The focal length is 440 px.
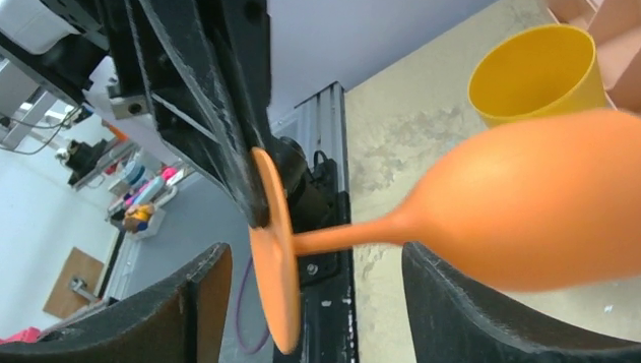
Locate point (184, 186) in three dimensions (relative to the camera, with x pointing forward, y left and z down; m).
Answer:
(0.943, 0.291, 0.012)

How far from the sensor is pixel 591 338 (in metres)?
0.07

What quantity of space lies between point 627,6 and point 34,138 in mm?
1184

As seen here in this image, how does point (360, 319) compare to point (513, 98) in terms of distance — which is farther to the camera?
point (360, 319)

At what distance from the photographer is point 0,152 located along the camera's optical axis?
2683mm

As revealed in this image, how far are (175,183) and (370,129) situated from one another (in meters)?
0.49

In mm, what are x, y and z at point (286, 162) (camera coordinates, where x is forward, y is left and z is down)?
(507, 38, -22)

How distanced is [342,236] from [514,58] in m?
0.24

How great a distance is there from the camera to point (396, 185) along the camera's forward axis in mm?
562

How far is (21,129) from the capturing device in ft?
3.47

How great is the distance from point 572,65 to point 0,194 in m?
3.05

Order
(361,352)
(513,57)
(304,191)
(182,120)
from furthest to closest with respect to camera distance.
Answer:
(304,191) → (361,352) → (513,57) → (182,120)

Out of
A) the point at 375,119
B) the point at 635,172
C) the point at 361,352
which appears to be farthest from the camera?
the point at 375,119

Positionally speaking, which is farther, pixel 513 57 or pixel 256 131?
pixel 513 57

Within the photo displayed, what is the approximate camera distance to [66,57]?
18.93 inches

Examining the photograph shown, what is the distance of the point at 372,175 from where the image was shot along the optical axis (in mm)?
601

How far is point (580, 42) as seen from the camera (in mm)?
298

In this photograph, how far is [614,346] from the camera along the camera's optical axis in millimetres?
61

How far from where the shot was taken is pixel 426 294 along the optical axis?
115 mm

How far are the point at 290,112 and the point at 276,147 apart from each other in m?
0.35

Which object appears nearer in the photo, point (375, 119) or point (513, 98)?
point (513, 98)

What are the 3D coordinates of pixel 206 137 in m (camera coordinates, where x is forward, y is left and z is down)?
(0.197, 0.050, -0.019)

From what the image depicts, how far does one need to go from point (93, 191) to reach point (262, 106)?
3385 millimetres
